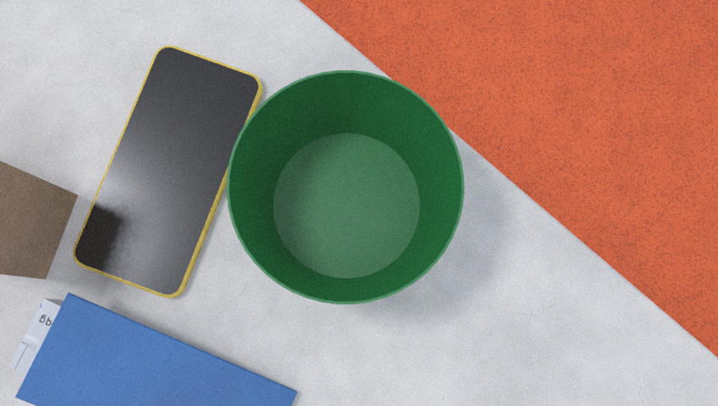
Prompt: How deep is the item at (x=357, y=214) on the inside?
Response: 77 mm

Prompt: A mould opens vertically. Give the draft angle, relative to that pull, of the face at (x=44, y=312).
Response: 90 degrees

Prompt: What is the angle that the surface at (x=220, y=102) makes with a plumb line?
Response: 90 degrees

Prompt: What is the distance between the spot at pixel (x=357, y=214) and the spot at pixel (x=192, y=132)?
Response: 119 mm

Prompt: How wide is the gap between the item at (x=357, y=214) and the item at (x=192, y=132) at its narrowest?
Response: 28 mm

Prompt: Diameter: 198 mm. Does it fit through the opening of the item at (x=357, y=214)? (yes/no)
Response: no

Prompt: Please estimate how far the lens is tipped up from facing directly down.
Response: 8 degrees

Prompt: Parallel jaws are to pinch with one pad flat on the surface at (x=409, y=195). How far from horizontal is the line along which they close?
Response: 90 degrees

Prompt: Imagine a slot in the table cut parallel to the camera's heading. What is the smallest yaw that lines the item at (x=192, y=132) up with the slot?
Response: 17 degrees

